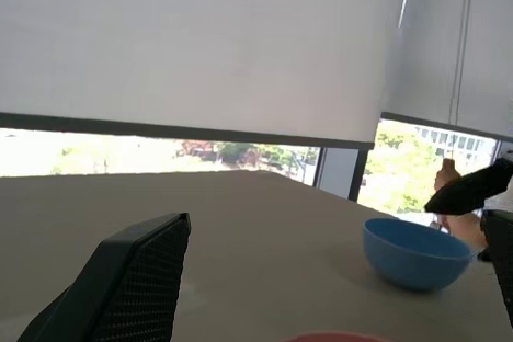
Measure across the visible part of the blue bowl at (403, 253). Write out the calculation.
Physical size ~ 11.8 cm
Edges: (363, 242), (464, 271)
Apparent size = sqrt((464 - 363)**2 + (271 - 242)**2) = 105 px
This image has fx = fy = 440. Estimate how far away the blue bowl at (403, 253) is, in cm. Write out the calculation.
Depth = focal length * physical size / apparent size = 440 * 11.8 / 105 = 49.4 cm
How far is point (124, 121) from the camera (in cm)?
82.1
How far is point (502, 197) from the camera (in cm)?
32.3
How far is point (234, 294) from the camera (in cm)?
41.8
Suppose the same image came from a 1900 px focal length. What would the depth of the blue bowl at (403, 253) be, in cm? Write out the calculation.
Depth = focal length * physical size / apparent size = 1900 * 11.8 / 105 = 213.5 cm
